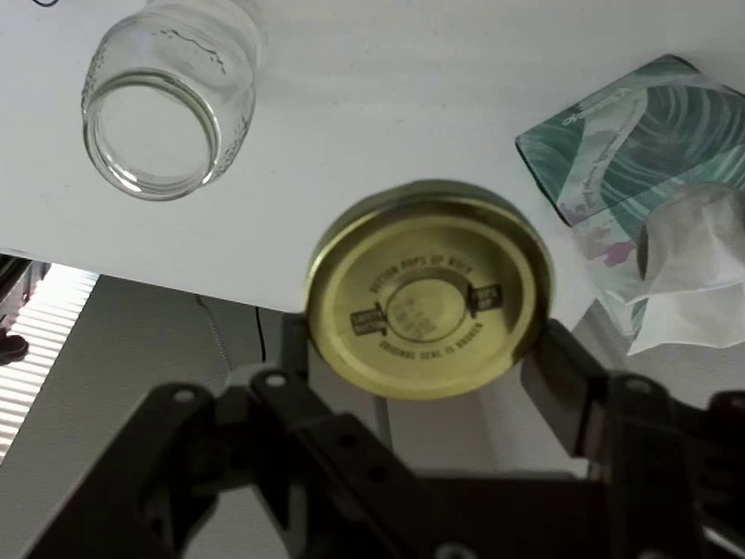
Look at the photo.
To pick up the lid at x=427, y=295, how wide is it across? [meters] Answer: 0.063 meters
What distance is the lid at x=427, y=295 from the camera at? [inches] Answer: 5.9 inches
